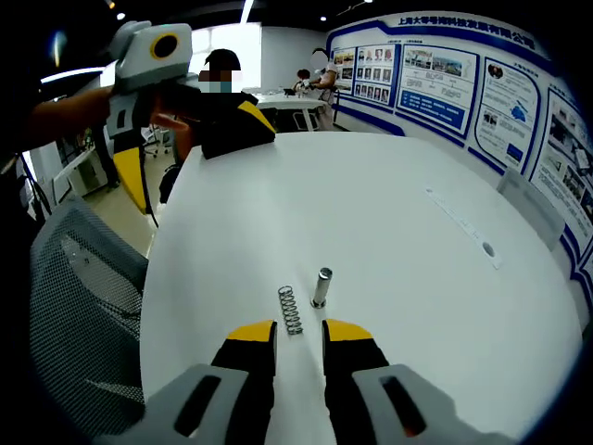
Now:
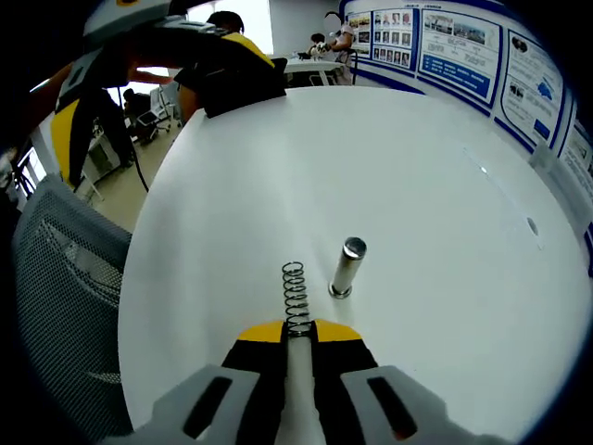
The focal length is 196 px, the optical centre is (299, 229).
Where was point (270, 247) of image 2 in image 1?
[269, 276]
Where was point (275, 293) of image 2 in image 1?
[275, 305]
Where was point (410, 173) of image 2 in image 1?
[373, 219]
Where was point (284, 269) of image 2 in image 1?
[280, 291]
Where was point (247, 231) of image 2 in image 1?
[252, 264]
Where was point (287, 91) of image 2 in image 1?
[276, 136]
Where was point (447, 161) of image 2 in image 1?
[408, 205]
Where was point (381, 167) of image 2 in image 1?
[350, 215]
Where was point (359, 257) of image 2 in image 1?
[328, 278]
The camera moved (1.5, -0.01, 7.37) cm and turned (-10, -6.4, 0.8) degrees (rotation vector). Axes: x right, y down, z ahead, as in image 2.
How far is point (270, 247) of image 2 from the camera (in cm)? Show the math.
Match in image 1: (269, 276)
Lens distortion: small
Without the rotation = (269, 276) rotated by (10, 6.4, -0.8) degrees = (292, 241)
Parallax in x = 292 - 270 = 22 px
Pixels from centre = 292 - 299 = -7 px
Depth = (focal length * move right - pixels from centre * move ahead) / parallax = (196 * 1.5 - (-7) * 7.37) / 22 = (294 - (-51.59)) / 22 = 345.59 / 22 = 15.7 cm
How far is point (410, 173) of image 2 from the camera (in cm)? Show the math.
Match in image 1: (373, 219)
Lens distortion: too large to triangulate
Depth by eye ≈ 21.5 cm
